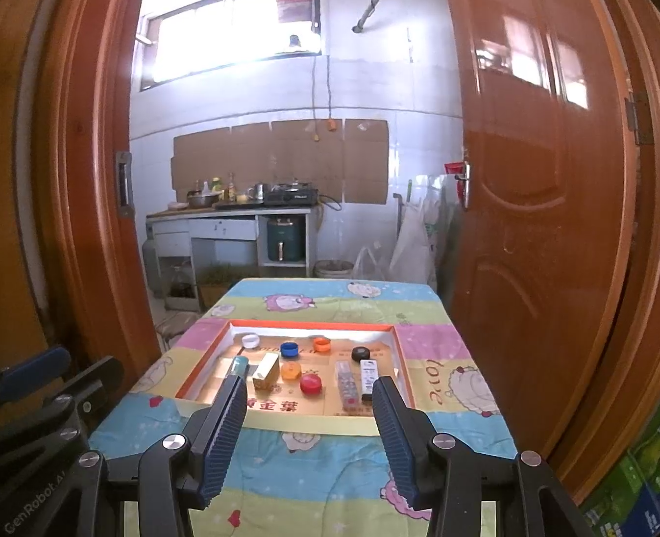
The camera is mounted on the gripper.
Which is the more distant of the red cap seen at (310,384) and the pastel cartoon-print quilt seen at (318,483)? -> The red cap.
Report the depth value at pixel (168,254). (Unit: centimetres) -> 199.1 centimetres.
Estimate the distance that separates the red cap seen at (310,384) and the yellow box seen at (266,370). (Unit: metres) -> 0.067 metres.
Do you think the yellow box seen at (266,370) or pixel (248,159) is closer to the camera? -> The yellow box seen at (266,370).
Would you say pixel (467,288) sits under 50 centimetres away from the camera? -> No.
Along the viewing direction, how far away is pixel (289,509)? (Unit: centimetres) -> 21.5 centimetres.
